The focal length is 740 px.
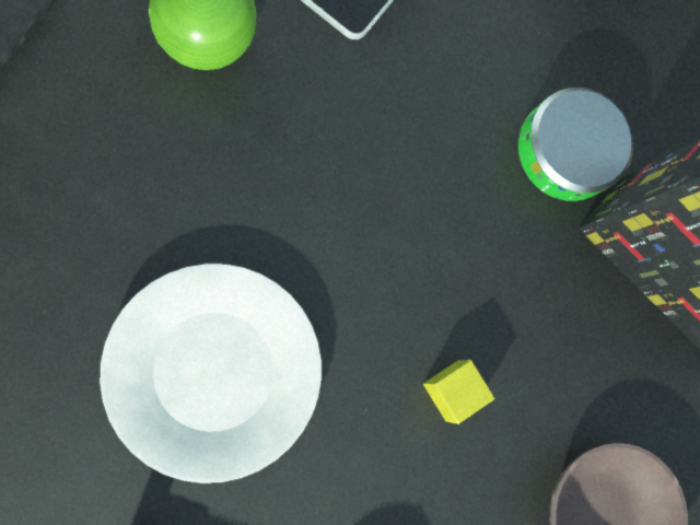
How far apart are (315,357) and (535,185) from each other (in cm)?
22.4

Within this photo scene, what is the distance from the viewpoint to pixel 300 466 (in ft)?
1.747

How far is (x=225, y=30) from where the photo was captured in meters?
0.509

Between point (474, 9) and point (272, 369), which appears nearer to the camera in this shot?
point (272, 369)

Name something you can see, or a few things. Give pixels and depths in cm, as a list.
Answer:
- can (575, 144): 56.6 cm
- cube (458, 391): 52.6 cm
- plate (210, 373): 52.8 cm

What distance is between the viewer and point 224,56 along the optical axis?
524 millimetres

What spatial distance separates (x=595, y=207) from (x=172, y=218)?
1.096ft

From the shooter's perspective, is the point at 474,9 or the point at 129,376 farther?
the point at 474,9

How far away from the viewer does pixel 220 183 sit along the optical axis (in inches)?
21.78

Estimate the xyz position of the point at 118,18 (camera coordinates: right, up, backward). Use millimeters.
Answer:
(-173, 183, -559)

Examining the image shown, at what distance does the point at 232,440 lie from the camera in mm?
520

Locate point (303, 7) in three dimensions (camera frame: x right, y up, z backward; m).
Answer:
(-0.037, 0.201, -0.584)

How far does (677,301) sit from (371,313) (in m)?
0.236

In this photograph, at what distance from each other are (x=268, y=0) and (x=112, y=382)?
31.1 cm

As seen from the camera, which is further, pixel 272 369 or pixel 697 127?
pixel 697 127

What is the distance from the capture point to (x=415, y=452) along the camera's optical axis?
54.7 cm

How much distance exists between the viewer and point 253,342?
21.10 inches

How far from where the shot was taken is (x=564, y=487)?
1.807 feet
